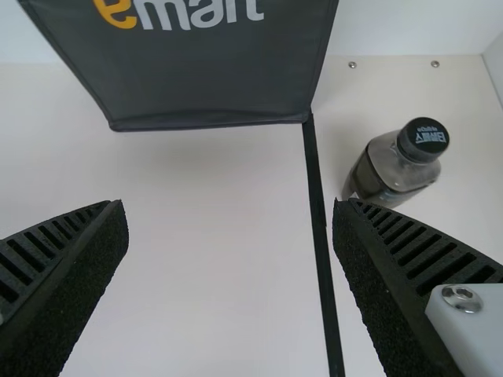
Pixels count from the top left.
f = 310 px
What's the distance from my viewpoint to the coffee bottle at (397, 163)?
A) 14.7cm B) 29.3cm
B) 29.3cm

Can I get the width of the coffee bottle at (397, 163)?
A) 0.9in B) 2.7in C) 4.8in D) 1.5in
B) 2.7in

